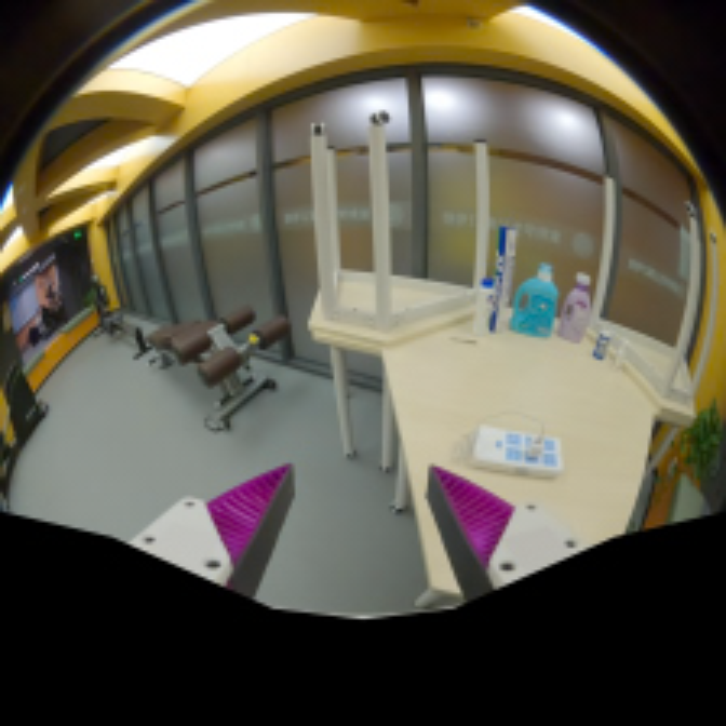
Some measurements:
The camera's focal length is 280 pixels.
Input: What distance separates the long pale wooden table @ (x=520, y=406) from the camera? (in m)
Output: ~0.640 m
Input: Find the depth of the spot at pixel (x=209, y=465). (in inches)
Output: ~52.8 in
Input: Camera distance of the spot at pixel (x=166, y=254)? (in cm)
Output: ~226.7 cm
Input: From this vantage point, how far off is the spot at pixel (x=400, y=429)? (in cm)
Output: ~61.0 cm
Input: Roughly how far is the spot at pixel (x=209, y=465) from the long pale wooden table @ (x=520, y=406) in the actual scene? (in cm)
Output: ~151.7 cm
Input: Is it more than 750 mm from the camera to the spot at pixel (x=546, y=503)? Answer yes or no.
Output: no
